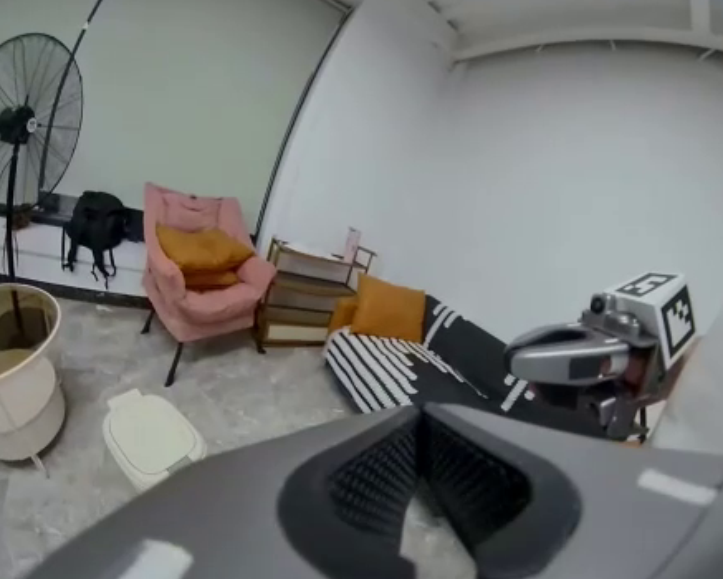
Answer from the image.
Depth reading at point (434,351) in mm?
1516

Depth reading at point (563,285) in mm?
1004

Depth reading at point (578,440) in mm?
52

Depth reading at point (521,157) in mm?
1218

Depth reading at point (191,164) in mm?
1489

